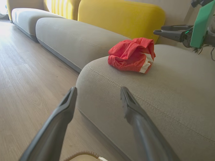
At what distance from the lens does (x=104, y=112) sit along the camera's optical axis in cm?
40.8

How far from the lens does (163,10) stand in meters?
1.141

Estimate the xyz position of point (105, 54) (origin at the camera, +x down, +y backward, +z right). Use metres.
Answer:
(-0.184, -0.775, -0.015)

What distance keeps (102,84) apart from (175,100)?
0.777ft

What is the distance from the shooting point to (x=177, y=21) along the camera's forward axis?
1.158m

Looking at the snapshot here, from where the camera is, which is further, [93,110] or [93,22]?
[93,22]

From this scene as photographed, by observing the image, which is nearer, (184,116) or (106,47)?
(184,116)

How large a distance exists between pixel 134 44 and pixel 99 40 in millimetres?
481

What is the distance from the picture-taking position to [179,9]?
44.07 inches

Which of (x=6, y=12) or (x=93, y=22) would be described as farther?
(x=6, y=12)

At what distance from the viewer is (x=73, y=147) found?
47.9cm

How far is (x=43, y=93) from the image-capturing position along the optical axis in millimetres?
742

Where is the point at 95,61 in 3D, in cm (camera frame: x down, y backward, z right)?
(-8.8, -50.2, -5.7)

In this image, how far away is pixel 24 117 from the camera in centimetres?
55.5

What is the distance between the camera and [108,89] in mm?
385

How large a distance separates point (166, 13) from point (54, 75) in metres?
1.327

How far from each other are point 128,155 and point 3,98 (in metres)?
0.788

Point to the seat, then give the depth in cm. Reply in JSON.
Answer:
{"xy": [172, 101], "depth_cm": 32.4}
